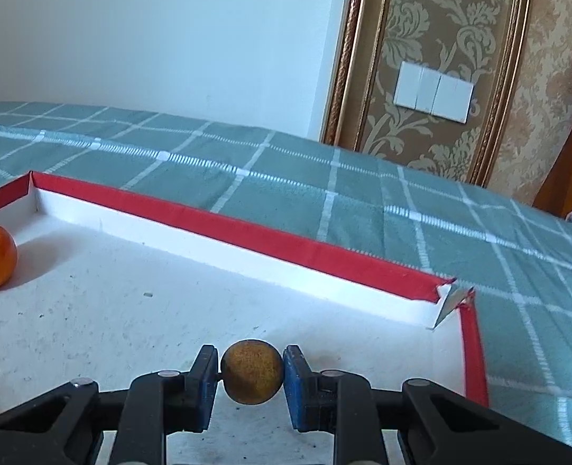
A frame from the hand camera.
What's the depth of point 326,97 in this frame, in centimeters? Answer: 71.1 centimeters
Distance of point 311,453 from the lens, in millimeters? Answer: 148 millimeters
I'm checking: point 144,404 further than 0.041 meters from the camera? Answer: Yes
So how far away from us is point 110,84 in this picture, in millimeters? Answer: 735 millimeters
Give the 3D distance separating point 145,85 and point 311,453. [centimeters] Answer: 78.0 centimeters
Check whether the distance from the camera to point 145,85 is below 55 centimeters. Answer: No
